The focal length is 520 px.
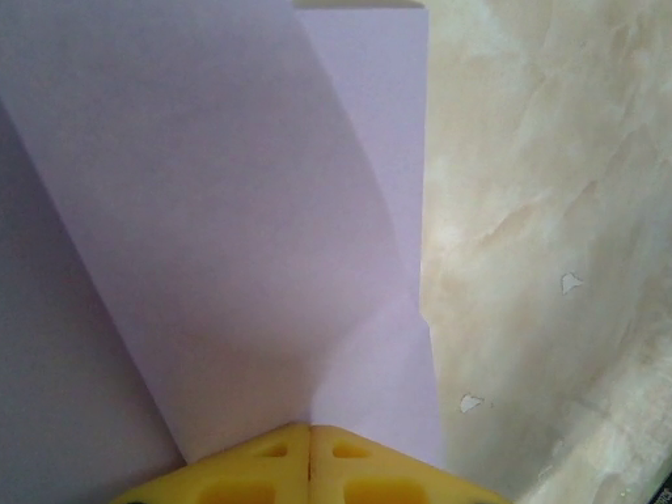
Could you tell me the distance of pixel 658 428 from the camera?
30.9cm

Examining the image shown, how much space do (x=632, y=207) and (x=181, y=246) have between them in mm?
165

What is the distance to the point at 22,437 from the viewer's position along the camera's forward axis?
2.29 inches

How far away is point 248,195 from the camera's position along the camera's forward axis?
71 mm

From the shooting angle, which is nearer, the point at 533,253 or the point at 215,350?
the point at 215,350

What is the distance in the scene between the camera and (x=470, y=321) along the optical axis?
12.4 centimetres

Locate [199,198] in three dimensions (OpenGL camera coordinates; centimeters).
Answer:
(-1.8, 0.7, -6.6)

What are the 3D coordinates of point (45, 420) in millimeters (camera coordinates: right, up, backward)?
(-35, -20, -59)

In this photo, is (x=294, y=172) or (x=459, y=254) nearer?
(x=294, y=172)

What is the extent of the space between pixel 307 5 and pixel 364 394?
0.070 meters

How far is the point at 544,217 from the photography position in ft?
0.446

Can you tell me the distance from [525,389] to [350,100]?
11.6 cm

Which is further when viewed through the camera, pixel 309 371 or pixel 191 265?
pixel 309 371

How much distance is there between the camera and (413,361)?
0.110 meters

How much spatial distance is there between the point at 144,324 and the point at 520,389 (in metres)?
0.124

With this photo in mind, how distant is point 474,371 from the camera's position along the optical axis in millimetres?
132

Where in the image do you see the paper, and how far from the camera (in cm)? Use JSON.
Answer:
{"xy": [195, 207], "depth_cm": 6.6}

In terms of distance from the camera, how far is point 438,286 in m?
0.110
